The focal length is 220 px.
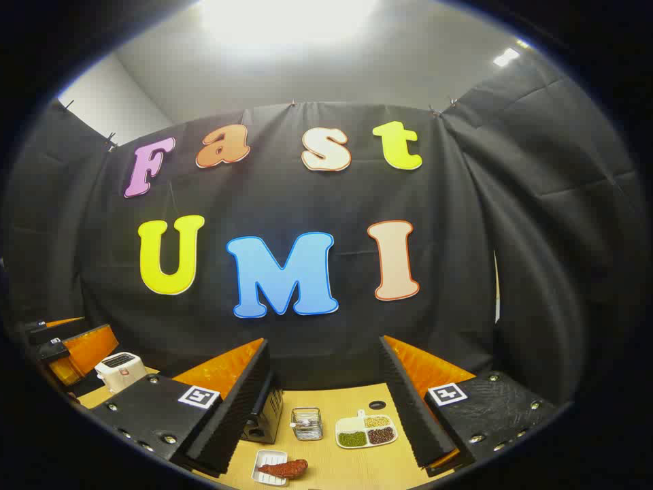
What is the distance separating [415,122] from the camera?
2.710 feet

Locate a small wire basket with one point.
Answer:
(307,422)

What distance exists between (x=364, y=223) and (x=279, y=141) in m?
0.494

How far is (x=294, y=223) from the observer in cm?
69.2

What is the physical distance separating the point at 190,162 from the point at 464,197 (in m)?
1.086

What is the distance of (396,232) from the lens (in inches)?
27.53

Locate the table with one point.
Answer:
[346, 469]

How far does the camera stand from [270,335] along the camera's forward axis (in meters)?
0.626

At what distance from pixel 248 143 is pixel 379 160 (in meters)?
0.522

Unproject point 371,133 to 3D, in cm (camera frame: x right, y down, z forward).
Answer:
(19.6, -54.1, 79.8)

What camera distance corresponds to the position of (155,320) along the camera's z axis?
1.889 feet

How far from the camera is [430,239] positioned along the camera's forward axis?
2.300ft

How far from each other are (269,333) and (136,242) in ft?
2.157

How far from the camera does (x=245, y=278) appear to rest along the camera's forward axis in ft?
2.134

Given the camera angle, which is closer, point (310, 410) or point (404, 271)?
point (310, 410)

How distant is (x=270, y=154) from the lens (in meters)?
0.738

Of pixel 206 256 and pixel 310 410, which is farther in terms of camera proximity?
pixel 206 256

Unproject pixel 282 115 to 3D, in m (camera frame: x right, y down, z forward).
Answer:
(-0.190, -0.659, 0.793)

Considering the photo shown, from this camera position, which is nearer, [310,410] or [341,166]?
[310,410]
